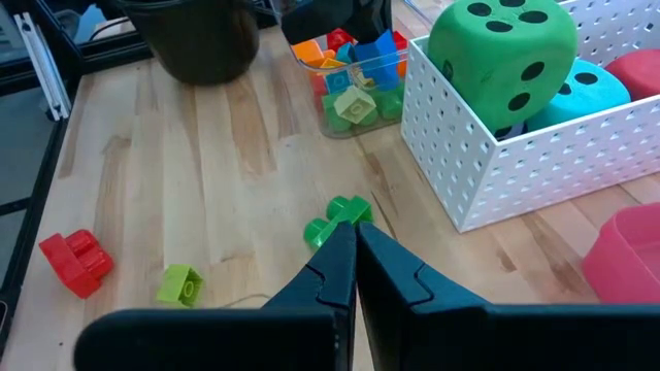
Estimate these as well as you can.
Distance of the teal die at pixel (596, 82) from the lens in inches? A rough figure will do. 12 inches.
I'm wondering how far the point at (573, 158) is from the green die at pixel (502, 57). (in inches) A rough figure will do. 4 inches.
Tell me if the green die at pixel (502, 57) is beyond 20 inches from the camera. Return a boolean. False
So how far away from us is the point at (612, 255) in this picture in inches? A rough figure will do. 10 inches.
Out of the point at (282, 212) and the point at (324, 274), which one is the farther away? The point at (282, 212).
Tell me: the point at (209, 106) or the point at (150, 177), which is nearer the camera? The point at (150, 177).
